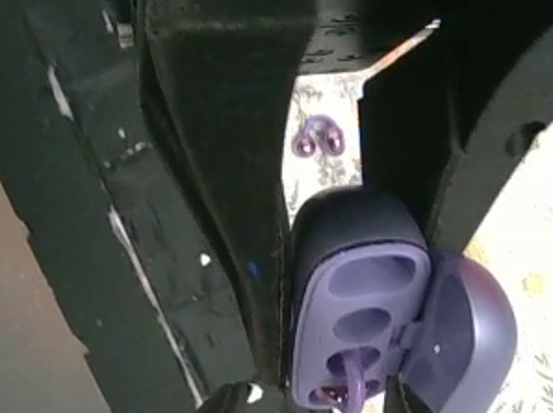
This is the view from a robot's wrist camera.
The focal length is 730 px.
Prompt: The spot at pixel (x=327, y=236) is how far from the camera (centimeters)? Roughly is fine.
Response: 15

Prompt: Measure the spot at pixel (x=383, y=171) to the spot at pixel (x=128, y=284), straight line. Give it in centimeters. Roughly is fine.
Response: 30

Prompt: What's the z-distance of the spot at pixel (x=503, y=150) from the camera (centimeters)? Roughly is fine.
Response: 14

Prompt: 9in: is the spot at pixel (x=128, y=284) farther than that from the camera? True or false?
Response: True.

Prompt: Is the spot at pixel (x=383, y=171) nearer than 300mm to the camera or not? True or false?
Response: True.

